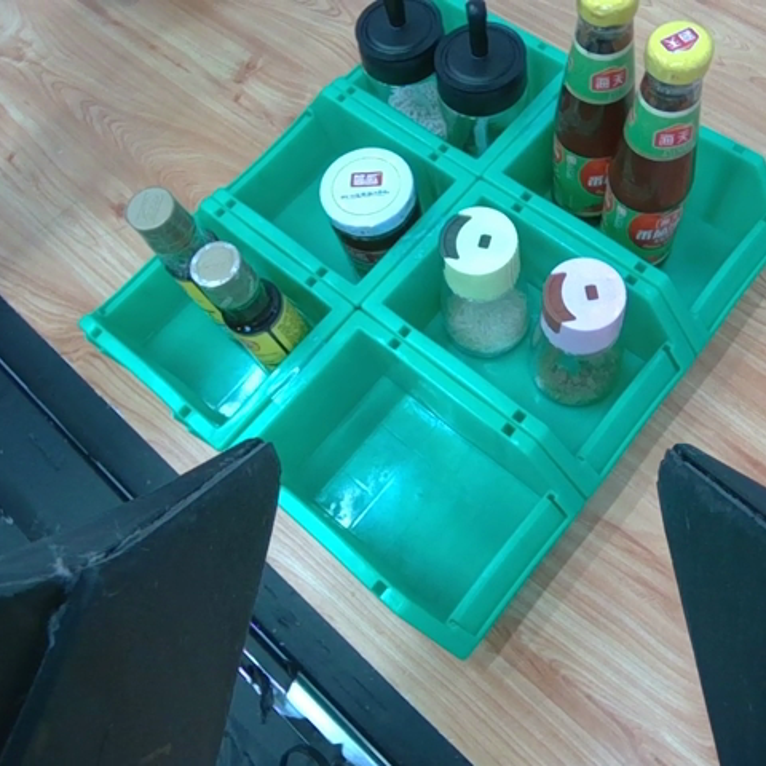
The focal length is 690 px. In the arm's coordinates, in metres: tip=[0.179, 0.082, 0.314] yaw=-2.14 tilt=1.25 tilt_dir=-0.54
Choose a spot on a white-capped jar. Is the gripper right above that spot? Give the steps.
White-capped jar: pixel (367, 190)
Going straight down, the gripper lands at: (501, 576)
Gap right in the picture ~ -0.081 m
Gap up in the picture ~ 0.232 m
Picture right, in the arm's axes = (cos(yaw), sin(yaw)) = (cos(-2.14), sin(-2.14)) = (-0.539, -0.842)
Picture up, in the arm's axes = (-sin(yaw), cos(yaw)) = (0.842, -0.539)
Move = gap right * picture right + gap up * picture up = -0.081 * (-0.539, -0.842) + 0.232 * (0.842, -0.539) = (0.239, -0.057) m
Target = tip + move = (0.179, 0.082) + (0.239, -0.057) = (0.418, 0.025) m
Length of the move = sqrt(0.239**2 + (-0.057)**2) = 0.246 m
Lined up (within 0.02 m)? 0.246 >= 0.02, so no
